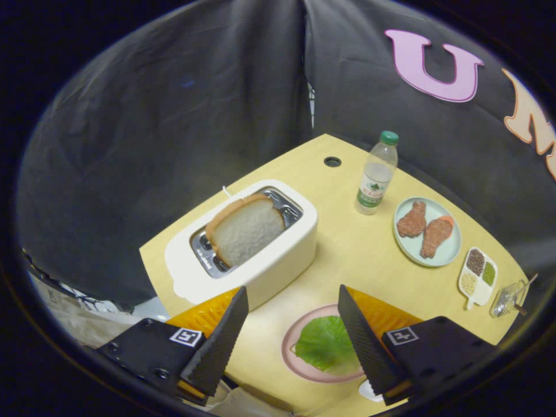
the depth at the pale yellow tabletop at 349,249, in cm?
It's 37.4 centimeters away.
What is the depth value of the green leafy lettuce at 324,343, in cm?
Around 22.8 centimeters.
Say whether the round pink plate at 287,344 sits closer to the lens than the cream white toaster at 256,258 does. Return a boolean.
false
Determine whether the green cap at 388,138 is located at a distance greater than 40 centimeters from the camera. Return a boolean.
false
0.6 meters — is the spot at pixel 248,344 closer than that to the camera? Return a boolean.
true
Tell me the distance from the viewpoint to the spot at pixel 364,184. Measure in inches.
It's roughly 14.3 inches from the lens.
